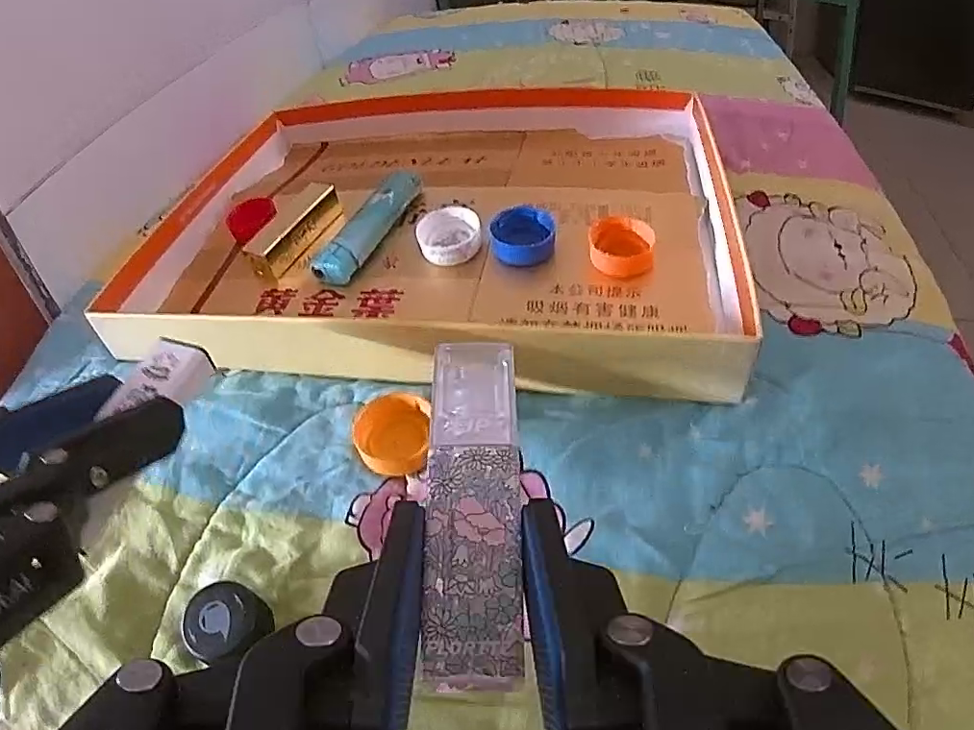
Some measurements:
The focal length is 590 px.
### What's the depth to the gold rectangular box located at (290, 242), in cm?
I'd say 29.3cm.

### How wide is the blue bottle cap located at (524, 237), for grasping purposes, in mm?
It's about 31mm across.

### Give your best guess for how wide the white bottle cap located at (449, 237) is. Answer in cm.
Just about 3.2cm.

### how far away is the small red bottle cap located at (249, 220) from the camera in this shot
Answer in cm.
It's about 31.3cm away.

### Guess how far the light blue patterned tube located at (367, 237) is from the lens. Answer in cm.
Somewhere near 28.6cm.

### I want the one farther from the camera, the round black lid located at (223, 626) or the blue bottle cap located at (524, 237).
It would be the blue bottle cap.

